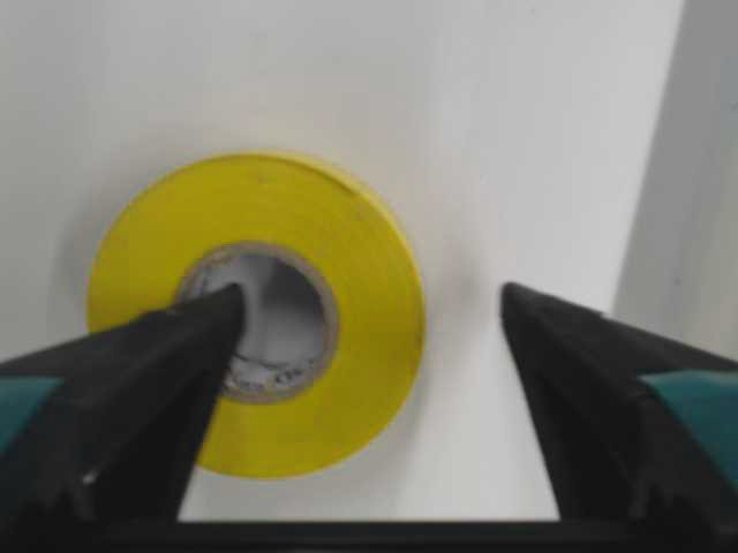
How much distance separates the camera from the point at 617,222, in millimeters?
175 millimeters.
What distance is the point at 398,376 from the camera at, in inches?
6.4 inches.
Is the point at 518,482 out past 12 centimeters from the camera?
Yep.
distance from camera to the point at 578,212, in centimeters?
17.5 centimeters.
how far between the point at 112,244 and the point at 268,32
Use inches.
2.4 inches.
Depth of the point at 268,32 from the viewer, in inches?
6.6 inches.
